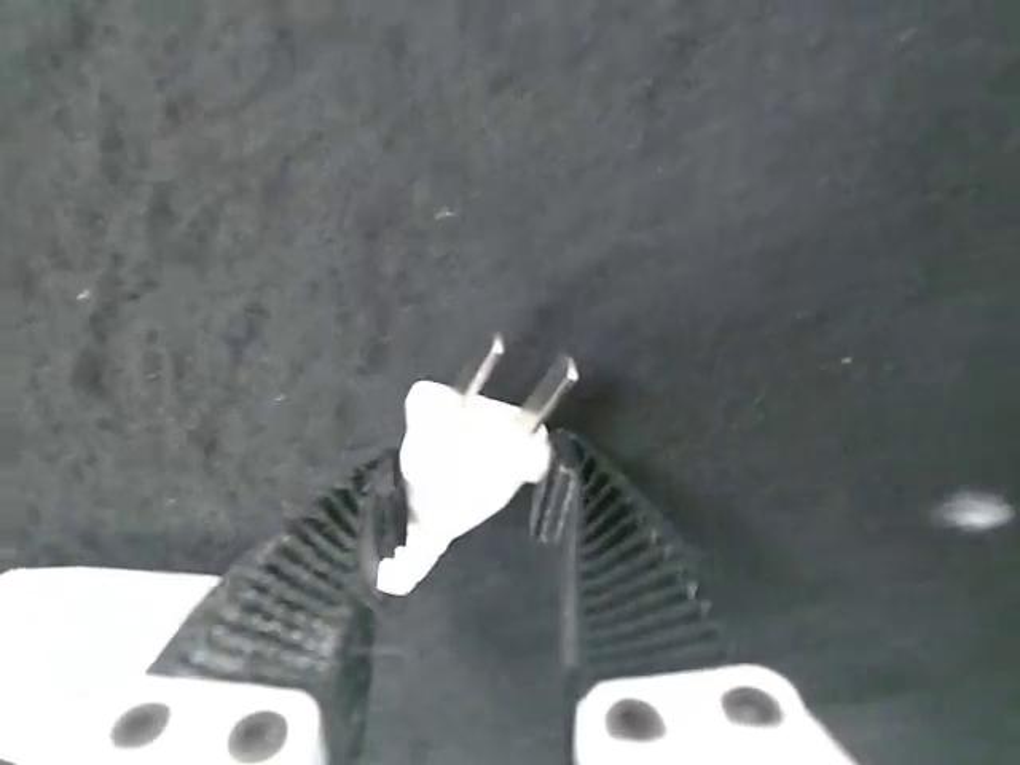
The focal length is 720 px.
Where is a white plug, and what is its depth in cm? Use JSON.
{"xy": [466, 443], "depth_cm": 11.5}
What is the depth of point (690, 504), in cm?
12.4
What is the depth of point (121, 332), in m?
0.13
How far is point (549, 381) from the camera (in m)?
0.12
